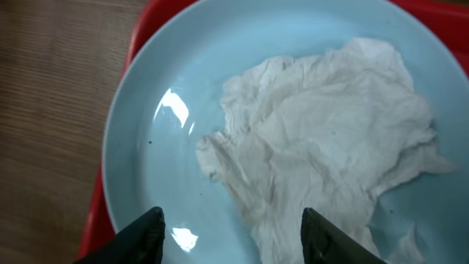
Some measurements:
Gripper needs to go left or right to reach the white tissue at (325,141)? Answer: right
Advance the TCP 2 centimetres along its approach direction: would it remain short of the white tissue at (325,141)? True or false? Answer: True
